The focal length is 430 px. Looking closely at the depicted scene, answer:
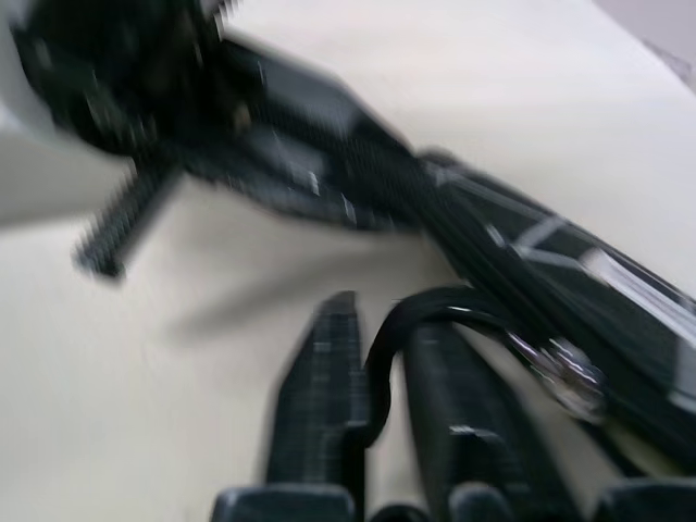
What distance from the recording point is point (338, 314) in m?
0.081

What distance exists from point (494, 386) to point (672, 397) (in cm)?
3.7

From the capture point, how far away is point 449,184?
0.114 metres

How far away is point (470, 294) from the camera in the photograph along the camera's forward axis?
8.9 centimetres

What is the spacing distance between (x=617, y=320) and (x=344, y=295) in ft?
0.180

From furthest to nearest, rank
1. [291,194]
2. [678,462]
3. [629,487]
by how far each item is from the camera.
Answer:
[291,194] → [678,462] → [629,487]

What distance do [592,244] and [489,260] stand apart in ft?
0.098

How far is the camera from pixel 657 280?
9.9cm

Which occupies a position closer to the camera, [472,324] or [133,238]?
[472,324]

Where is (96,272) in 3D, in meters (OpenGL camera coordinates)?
(-0.068, -0.003, -0.118)

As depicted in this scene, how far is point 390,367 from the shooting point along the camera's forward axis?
8.1 centimetres

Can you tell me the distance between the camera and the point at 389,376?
0.081 meters

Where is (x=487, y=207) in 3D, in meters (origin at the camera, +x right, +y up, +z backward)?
(0.035, 0.013, -0.104)

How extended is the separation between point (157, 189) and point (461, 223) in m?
0.085

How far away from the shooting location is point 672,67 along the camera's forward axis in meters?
0.287

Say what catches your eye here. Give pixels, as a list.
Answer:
- small silver ring (560,369)
- looped black cord (435,309)

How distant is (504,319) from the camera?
0.086m

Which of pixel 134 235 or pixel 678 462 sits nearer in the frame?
pixel 678 462
